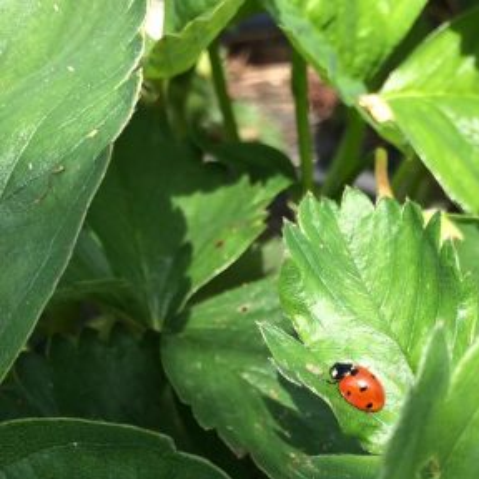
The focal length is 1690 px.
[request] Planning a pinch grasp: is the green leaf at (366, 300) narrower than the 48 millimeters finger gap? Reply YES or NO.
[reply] YES
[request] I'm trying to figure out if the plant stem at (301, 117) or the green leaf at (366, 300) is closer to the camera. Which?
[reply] The green leaf
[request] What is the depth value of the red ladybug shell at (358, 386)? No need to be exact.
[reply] About 181 millimeters
